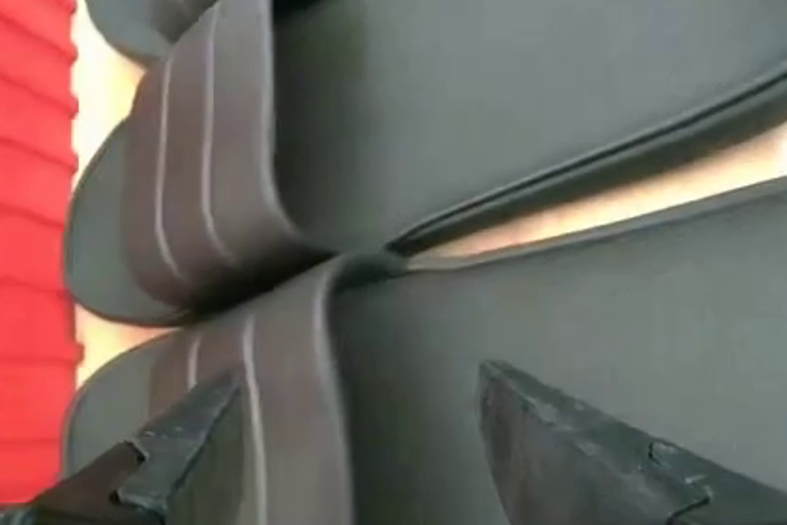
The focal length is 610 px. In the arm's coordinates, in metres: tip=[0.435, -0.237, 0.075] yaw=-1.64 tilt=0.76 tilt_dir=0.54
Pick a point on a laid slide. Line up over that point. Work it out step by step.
Laid slide: pixel (371, 111)
Where the gripper would land: (448, 397)
Offset right in the picture ≈ -0.017 m
Offset up in the picture ≈ 0.085 m
Picture right, in the arm's axes = (cos(yaw), sin(yaw)) = (cos(-1.64), sin(-1.64)) = (-0.069, -0.998)
Picture up, in the arm's axes = (-sin(yaw), cos(yaw)) = (0.998, -0.069)
Move = offset right * picture right + offset up * picture up = -0.017 * (-0.069, -0.998) + 0.085 * (0.998, -0.069) = (0.086, 0.011) m
Goal = tip + move = (0.435, -0.237) + (0.086, 0.011) = (0.521, -0.226) m
Length of the move = sqrt(0.086^2 + 0.011^2) = 0.087 m
Lined up to begin with (within 0.02 m)? 0.087 >= 0.02, so no
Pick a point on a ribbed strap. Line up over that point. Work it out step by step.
Ribbed strap: pixel (214, 240)
Where the gripper would land: (448, 397)
Offset right in the picture ≈ -0.057 m
Offset up in the picture ≈ 0.044 m
Picture right, in the arm's axes = (cos(yaw), sin(yaw)) = (cos(-1.64), sin(-1.64)) = (-0.069, -0.998)
Picture up, in the arm's axes = (-sin(yaw), cos(yaw)) = (0.998, -0.069)
Move = offset right * picture right + offset up * picture up = -0.057 * (-0.069, -0.998) + 0.044 * (0.998, -0.069) = (0.048, 0.054) m
Goal = tip + move = (0.435, -0.237) + (0.048, 0.054) = (0.483, -0.183) m
Length of the move = sqrt(0.048^2 + 0.054^2) = 0.072 m
Lined up to begin with (within 0.02 m)? 0.072 >= 0.02, so no
